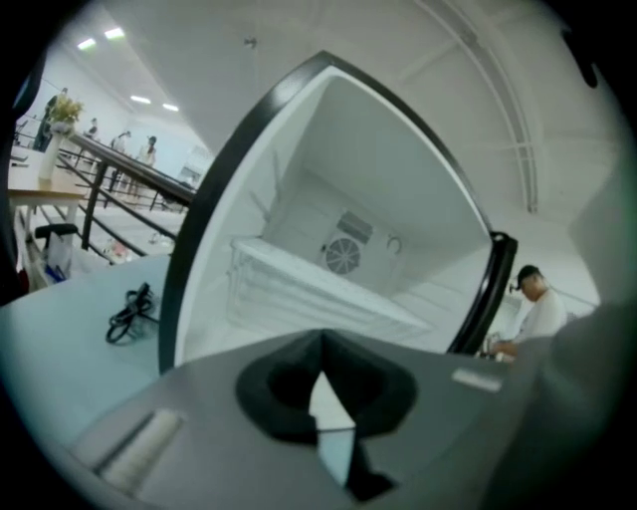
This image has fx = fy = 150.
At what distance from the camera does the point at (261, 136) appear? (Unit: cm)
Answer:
~8.8 cm
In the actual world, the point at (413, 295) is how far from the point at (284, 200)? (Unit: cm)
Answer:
~34.6 cm
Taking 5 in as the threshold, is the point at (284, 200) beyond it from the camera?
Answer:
yes
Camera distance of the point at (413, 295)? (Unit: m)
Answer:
~0.306 m
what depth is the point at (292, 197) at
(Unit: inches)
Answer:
~11.3 in
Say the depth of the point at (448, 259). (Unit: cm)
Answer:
~25.9 cm
